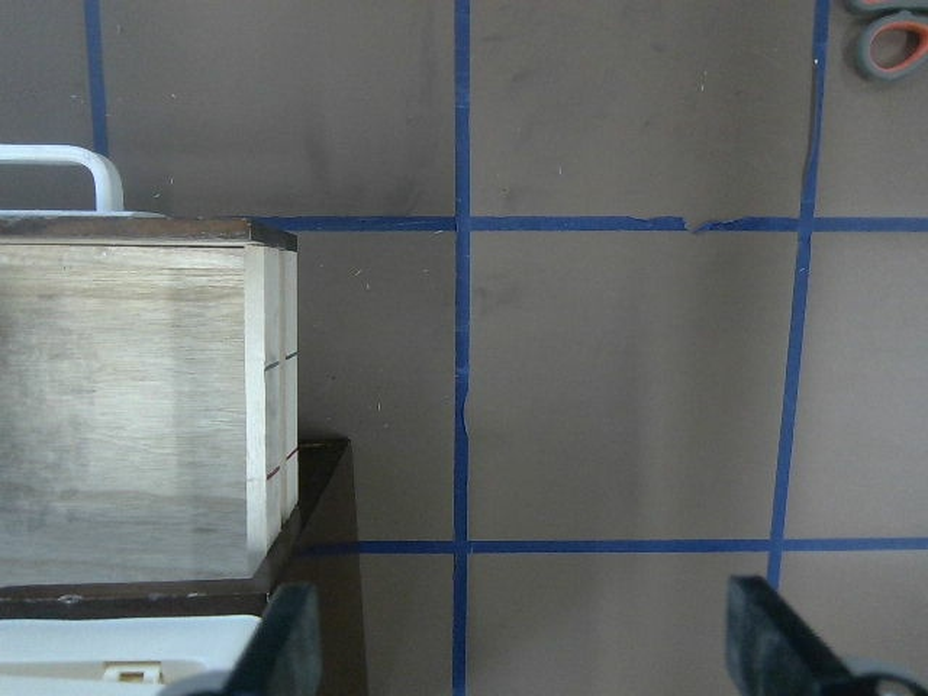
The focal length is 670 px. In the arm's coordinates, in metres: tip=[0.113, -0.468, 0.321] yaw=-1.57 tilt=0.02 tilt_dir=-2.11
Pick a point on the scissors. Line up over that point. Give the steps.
Scissors: at (872, 68)
Where the gripper would land: (480, 380)
Offset right in the picture ≈ 0.261 m
Offset up in the picture ≈ 0.203 m
Picture right, in the arm's axes = (cos(yaw), sin(yaw)) = (cos(-1.57), sin(-1.57)) = (0.001, -1.000)
Picture up, in the arm's axes = (-sin(yaw), cos(yaw)) = (1.000, 0.001)
Move = offset right × picture right + offset up × picture up = 0.261 × (0.001, -1.000) + 0.203 × (1.000, 0.001) = (0.203, -0.261) m
Target = tip + move = (0.113, -0.468) + (0.203, -0.261) = (0.316, -0.729) m
Length of the move = √(0.203² + (-0.261)²) = 0.331 m
Lined up before moving (within 0.02 m)? 0.331 ≥ 0.02, so no
